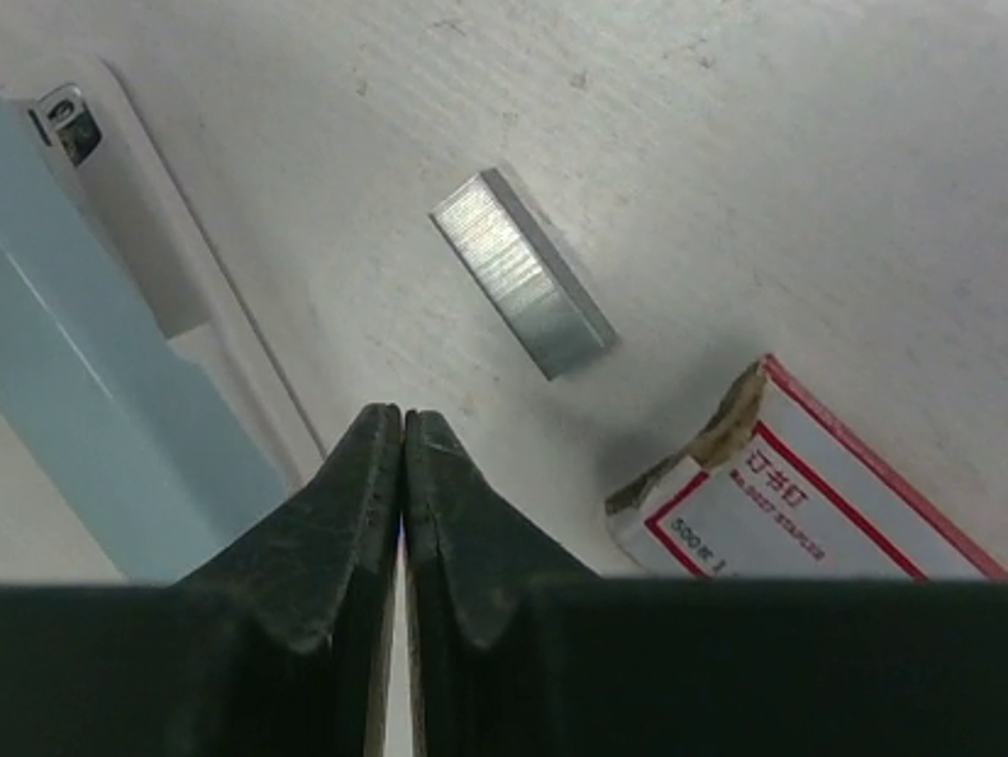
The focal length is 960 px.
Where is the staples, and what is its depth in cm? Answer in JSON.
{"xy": [523, 269], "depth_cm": 16.3}
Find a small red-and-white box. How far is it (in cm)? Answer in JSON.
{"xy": [818, 499], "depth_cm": 14.6}
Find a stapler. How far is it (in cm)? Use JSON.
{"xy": [8, 299], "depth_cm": 15.6}
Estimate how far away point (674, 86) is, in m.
0.151
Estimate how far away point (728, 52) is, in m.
0.147
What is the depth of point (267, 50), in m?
0.178
